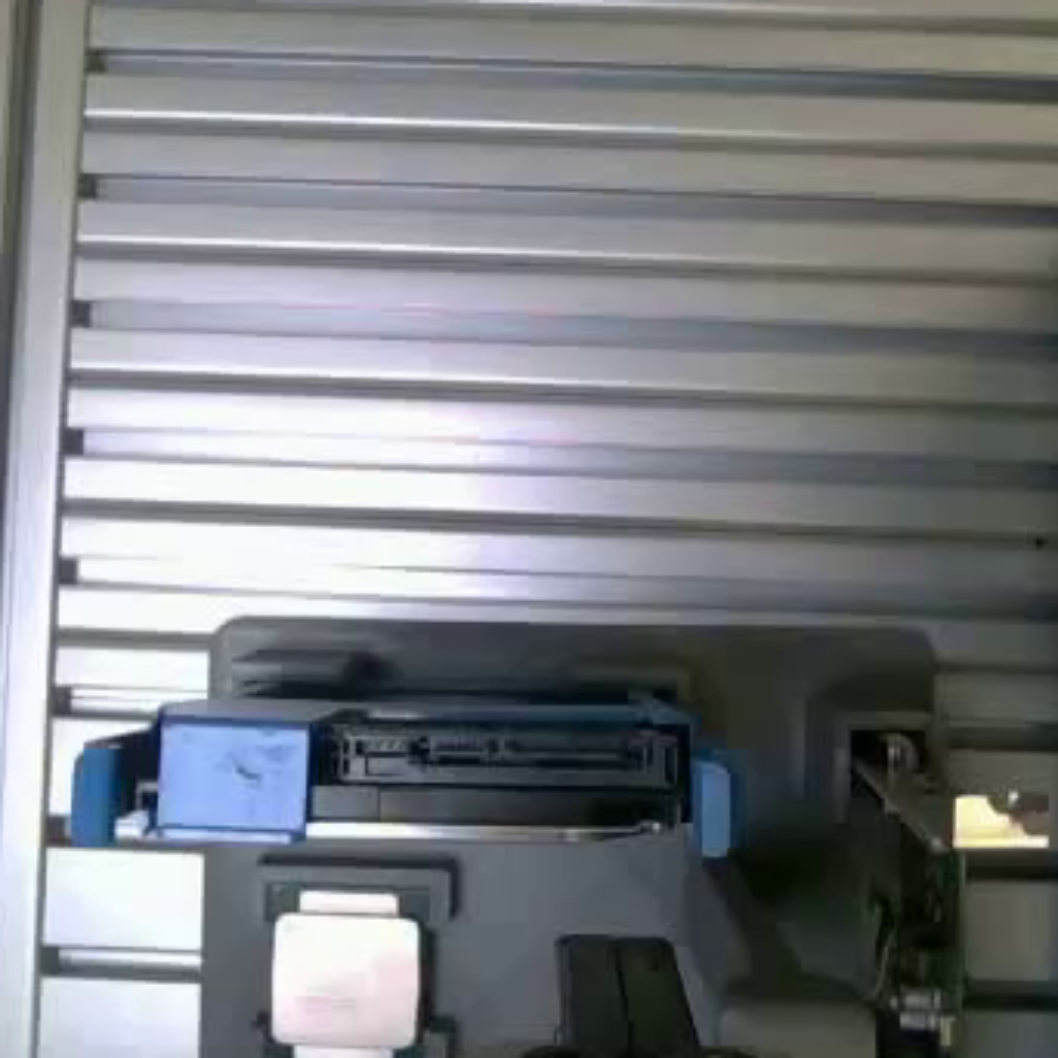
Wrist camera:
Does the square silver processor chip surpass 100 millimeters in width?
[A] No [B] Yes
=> [A] No
